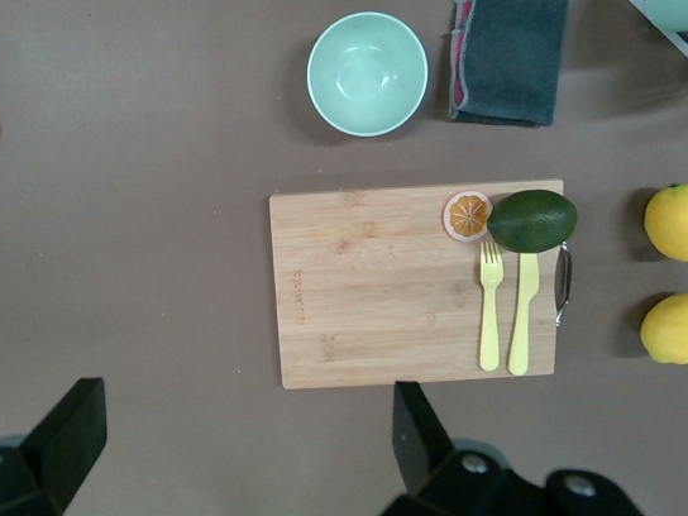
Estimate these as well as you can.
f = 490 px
Before I do anything, I need to know how wide the green bowl is.
Answer: 119 millimetres.
What's the distance to the green bowl from the camera position?
Answer: 524 millimetres.
